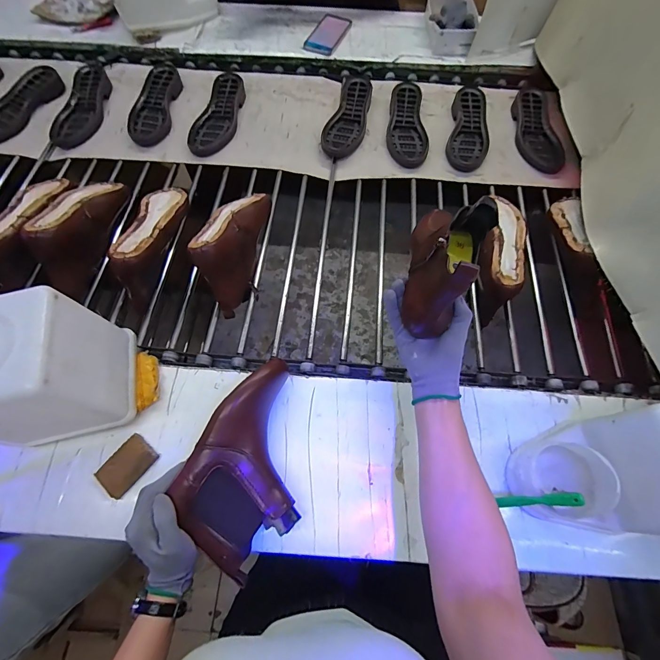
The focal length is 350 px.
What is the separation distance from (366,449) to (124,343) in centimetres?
37.6

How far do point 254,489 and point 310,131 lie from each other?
2.547ft

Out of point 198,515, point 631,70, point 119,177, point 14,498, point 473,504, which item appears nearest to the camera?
point 473,504

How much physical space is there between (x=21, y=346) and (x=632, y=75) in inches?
38.44

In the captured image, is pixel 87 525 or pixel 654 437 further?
pixel 87 525

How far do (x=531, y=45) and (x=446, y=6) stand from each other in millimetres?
253

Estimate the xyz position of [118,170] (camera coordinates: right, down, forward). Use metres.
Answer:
(-0.466, -0.352, 0.762)

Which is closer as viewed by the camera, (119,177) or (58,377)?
(58,377)

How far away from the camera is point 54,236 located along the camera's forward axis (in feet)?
1.858

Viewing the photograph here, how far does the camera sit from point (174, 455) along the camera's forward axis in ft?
1.587

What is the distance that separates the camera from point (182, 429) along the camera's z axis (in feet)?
1.637

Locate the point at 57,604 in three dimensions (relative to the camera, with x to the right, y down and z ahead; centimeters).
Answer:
(-41.0, 41.2, 52.0)

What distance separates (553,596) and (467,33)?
136.6 centimetres

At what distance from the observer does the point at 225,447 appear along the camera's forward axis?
0.427 meters

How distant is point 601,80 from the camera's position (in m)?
0.665

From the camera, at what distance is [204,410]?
20.09 inches

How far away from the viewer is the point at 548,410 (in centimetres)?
52.0

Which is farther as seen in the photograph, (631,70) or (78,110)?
(78,110)

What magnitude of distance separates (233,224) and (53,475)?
0.449 m

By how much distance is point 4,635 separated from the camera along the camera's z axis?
48.0 centimetres

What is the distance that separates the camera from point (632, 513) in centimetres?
40.3

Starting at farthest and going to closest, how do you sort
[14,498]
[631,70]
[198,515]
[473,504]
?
[631,70], [14,498], [198,515], [473,504]

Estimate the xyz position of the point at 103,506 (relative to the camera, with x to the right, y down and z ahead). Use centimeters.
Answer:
(-29.5, 23.0, 45.0)
